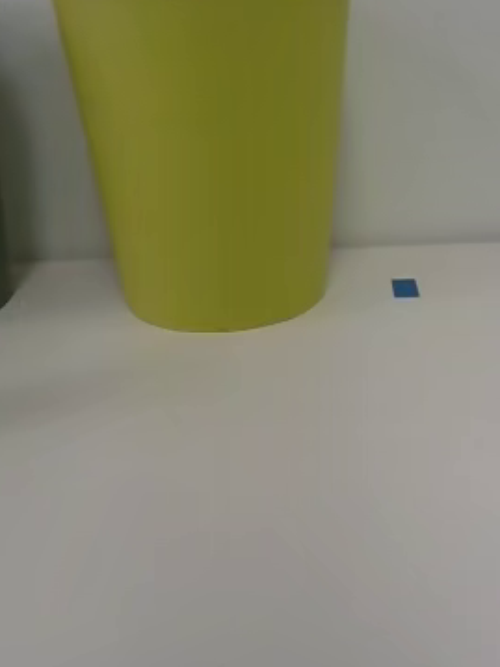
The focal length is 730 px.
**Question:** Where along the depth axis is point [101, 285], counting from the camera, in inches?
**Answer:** 24.6 inches

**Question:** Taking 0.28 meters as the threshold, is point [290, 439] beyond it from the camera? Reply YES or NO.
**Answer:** YES

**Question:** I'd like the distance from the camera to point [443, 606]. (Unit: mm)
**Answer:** 278 millimeters

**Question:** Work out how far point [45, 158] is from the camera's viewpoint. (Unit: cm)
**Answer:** 65.3 centimeters

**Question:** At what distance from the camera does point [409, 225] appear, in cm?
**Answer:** 67.1 centimeters

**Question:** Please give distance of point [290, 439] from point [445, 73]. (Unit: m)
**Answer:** 0.376 meters

